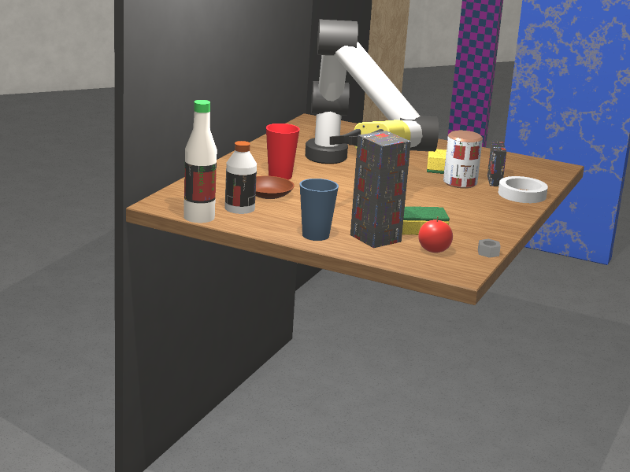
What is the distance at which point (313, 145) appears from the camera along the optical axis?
2.68 metres

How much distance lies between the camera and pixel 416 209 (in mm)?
2330

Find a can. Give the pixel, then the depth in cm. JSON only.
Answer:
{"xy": [462, 159], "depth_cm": 254.6}

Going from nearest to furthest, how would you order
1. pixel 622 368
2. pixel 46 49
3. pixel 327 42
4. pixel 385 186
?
pixel 385 186 < pixel 327 42 < pixel 622 368 < pixel 46 49

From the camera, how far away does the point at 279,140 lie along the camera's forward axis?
2508 mm

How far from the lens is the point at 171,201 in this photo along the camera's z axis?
2391mm

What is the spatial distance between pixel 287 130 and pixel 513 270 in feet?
4.86

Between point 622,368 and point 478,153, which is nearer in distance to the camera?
point 478,153

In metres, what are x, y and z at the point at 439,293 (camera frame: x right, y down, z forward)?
(0.219, 0.102, 2.112)

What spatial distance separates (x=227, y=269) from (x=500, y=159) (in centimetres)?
69.6

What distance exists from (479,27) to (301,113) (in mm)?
1967

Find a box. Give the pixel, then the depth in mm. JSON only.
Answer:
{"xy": [496, 163], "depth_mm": 2579}

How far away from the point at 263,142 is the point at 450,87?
3.30 meters

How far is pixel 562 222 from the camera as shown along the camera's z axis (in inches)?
154.80

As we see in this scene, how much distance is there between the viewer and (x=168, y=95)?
240.3 cm

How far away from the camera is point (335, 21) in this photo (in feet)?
8.15

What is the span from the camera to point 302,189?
7.272 feet

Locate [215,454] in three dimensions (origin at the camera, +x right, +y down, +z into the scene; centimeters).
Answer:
(-22.7, 49.7, 272.5)

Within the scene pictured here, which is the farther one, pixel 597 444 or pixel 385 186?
pixel 597 444
